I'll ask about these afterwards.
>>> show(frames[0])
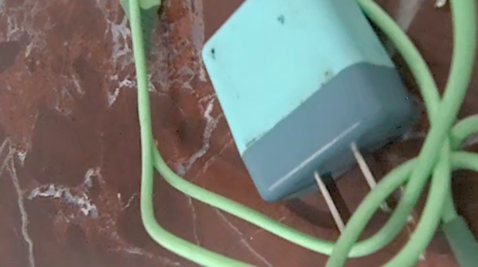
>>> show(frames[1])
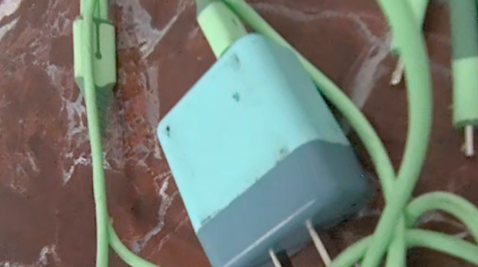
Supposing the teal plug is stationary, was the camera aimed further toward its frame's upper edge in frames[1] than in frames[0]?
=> yes
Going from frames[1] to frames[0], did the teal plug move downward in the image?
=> no
